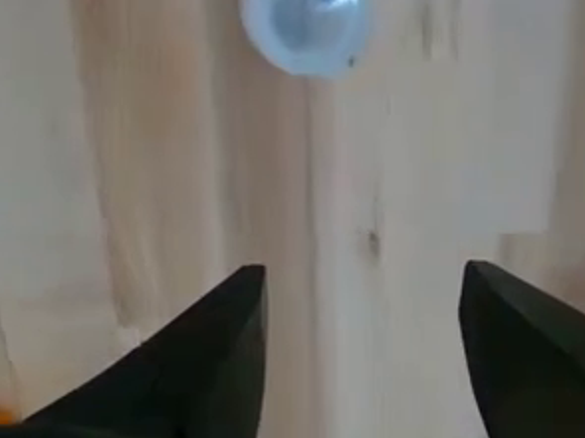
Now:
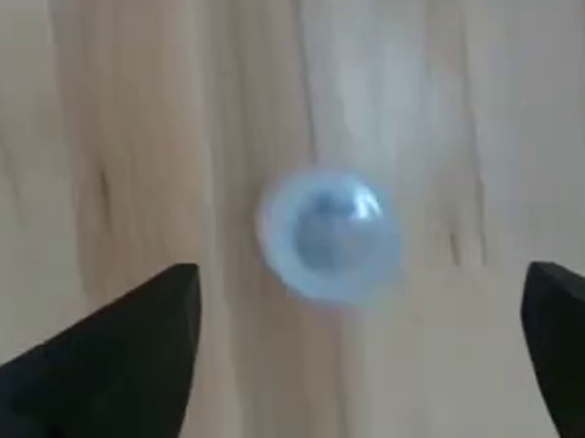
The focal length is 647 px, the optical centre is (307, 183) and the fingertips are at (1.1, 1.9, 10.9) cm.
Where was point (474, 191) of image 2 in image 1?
out of view
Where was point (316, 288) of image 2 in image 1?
[292, 63]
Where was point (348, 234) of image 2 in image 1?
[325, 16]
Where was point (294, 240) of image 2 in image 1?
[274, 17]
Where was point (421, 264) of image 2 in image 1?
[393, 51]
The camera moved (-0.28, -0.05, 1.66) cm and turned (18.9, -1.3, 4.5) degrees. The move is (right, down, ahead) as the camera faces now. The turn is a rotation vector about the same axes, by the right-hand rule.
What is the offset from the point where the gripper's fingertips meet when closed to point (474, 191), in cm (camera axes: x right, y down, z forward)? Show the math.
In image 1: out of view, so can't triangulate
Depth ≈ 21.2 cm
Right of the camera = (x − centre x) × depth ÷ focal length = (474 − 307) × 21.2 ÷ 647 = 5.5 cm
Down from the camera = (y − centre y) × depth ÷ focal length = (191 − 183) × 21.2 ÷ 647 = 0.3 cm
Offset = (right, down, depth) − fingertips = (5.5, 0.3, 21.2) − (1.1, 1.9, 10.9) = (4.4, -1.6, 10.3) cm
Would the fingertips close on that exact spot? no
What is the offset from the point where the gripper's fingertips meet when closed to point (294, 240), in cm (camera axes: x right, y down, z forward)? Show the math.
In image 1: (274, 17)
Lens distortion: small
Without the rotation = (274, 17) rotated by (-18.9, 1.3, -4.5) degrees = (285, 236)
Parallax in x = 285 − 294 = -9 px, too small to triangulate
Depth ≈ 14.8 cm
Right of the camera = (x − centre x) × depth ÷ focal length = (294 − 307) × 14.8 ÷ 647 = -0.3 cm
Down from the camera = (y − centre y) × depth ÷ focal length = (240 − 183) × 14.8 ÷ 647 = 1.3 cm
Offset = (right, down, depth) − fingertips = (-0.3, 1.3, 14.8) − (1.1, 1.9, 10.9) = (-1.4, -0.6, 3.9) cm
Would the fingertips close on that exact spot? no
